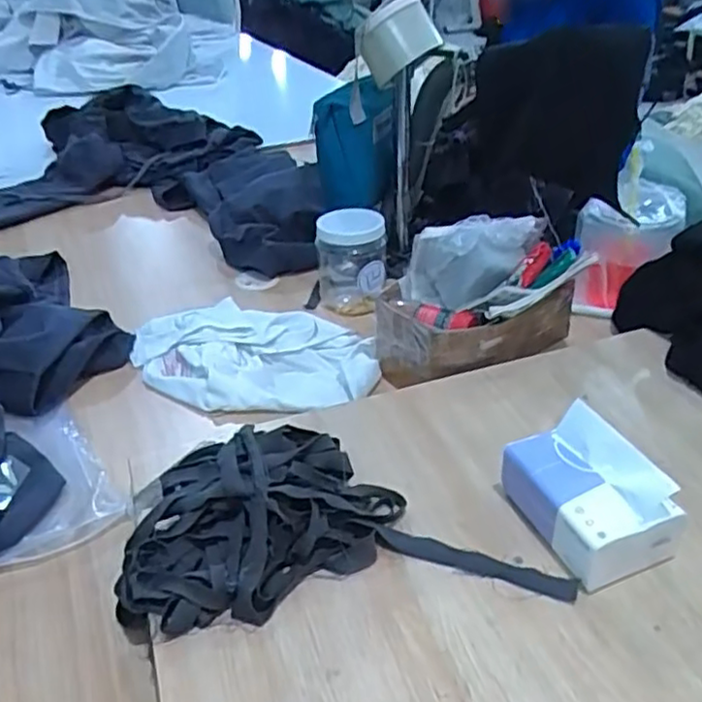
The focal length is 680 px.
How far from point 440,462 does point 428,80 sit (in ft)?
1.770

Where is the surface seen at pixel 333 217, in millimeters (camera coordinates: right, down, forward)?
(-24, -179, 911)

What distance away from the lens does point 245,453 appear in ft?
1.824

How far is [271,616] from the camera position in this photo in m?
0.505

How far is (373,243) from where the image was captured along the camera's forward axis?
0.881 metres

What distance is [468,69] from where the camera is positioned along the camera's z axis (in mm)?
868

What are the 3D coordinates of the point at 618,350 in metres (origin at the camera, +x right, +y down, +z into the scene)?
(0.307, -0.001, 0.781)

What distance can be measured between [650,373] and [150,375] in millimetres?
573

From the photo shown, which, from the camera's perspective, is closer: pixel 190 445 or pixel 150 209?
pixel 190 445

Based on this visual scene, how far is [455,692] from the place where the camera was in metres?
0.448

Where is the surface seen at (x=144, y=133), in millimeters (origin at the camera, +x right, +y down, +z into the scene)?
(-434, -458, 1429)

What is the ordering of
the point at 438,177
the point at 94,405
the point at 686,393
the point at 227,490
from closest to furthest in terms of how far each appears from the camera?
the point at 227,490 → the point at 686,393 → the point at 94,405 → the point at 438,177

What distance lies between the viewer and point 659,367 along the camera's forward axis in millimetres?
748

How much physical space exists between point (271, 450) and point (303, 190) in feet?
2.101

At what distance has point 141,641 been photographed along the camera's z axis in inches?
21.28

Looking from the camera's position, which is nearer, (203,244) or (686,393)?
(686,393)

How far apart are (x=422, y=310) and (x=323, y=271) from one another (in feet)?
0.814

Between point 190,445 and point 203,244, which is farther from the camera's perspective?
point 203,244

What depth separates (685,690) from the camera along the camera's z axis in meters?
0.449

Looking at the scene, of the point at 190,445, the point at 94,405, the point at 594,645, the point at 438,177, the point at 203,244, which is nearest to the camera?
the point at 594,645

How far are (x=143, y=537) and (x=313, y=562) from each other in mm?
136

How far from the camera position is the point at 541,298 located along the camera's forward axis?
74.2 centimetres

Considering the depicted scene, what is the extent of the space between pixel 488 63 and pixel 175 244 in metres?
0.589
